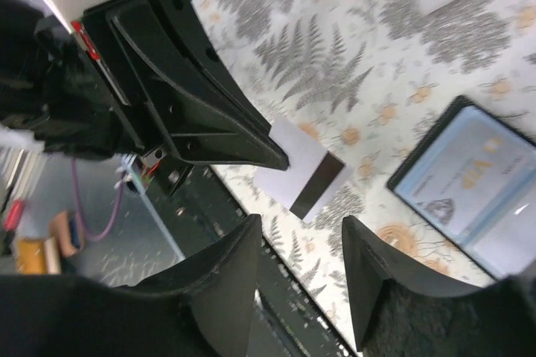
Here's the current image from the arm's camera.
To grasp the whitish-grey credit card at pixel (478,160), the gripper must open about 10 centimetres.
